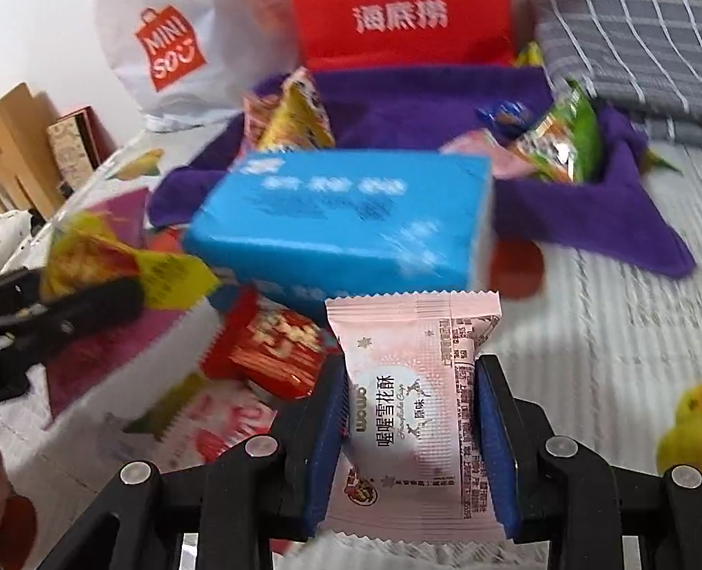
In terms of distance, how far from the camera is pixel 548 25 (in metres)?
0.332

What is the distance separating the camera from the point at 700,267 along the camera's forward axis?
0.188m

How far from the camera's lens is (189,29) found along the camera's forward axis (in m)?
0.385

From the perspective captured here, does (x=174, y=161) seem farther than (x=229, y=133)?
Yes

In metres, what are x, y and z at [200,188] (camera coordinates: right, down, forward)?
(-0.117, -0.071, 0.306)

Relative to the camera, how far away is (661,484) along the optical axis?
0.059 m

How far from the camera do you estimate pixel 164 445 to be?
0.617 ft

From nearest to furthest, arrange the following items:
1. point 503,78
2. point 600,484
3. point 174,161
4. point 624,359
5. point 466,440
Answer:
point 600,484 → point 466,440 → point 624,359 → point 503,78 → point 174,161

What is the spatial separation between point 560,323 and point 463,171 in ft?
0.295

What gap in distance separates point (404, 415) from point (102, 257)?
0.459 feet

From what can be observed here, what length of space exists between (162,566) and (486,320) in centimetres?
10.5

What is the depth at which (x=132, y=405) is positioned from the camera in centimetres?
21.0

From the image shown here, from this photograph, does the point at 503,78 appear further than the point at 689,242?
Yes

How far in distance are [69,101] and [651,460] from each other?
1.034m

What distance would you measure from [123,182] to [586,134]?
447mm

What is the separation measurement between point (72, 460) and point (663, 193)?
1.370ft

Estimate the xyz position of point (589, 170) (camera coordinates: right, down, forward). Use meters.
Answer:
(0.153, -0.074, 0.236)

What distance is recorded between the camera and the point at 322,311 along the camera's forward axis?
0.208 metres

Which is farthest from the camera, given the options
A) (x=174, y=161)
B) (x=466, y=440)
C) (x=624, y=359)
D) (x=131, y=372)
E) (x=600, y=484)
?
(x=174, y=161)

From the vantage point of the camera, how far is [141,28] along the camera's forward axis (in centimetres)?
39.3

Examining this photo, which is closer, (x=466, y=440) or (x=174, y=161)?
(x=466, y=440)

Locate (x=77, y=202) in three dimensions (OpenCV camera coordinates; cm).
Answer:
(-32.7, -8.9, 41.9)

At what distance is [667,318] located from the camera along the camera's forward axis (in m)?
0.175
